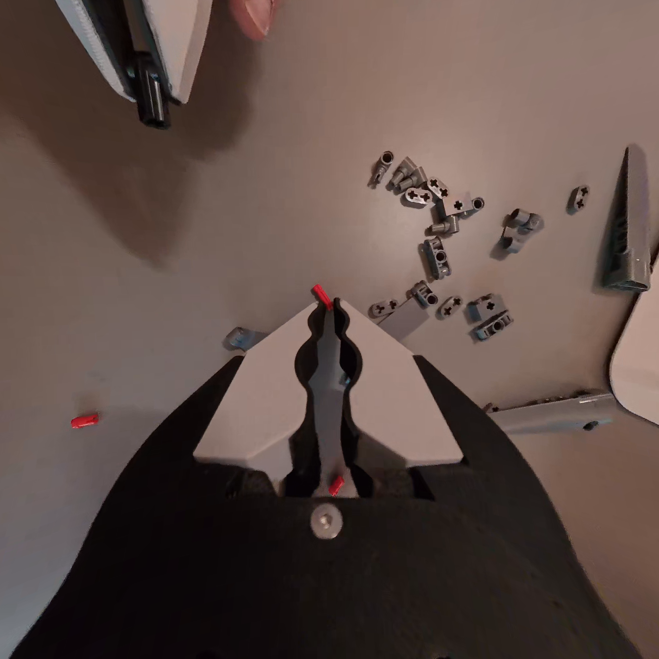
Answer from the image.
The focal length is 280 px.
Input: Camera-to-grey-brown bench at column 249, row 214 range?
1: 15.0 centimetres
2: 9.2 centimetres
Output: 1
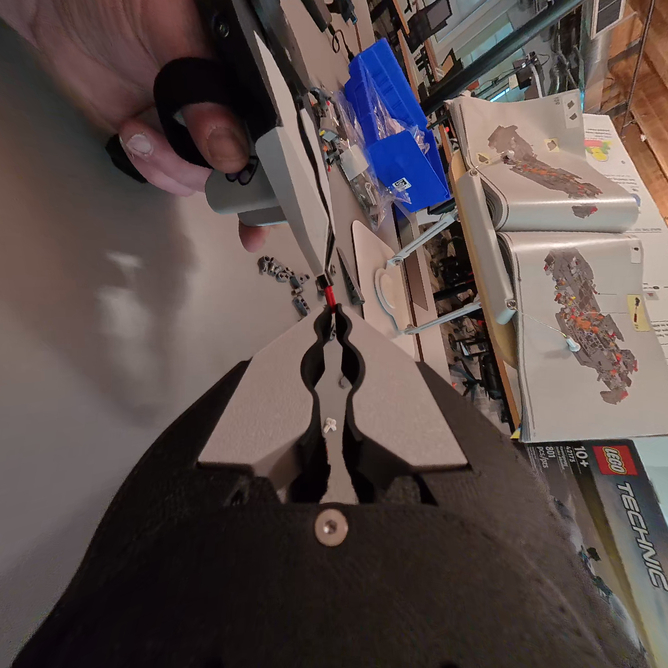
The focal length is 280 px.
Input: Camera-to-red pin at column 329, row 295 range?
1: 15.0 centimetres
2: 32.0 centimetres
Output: 1
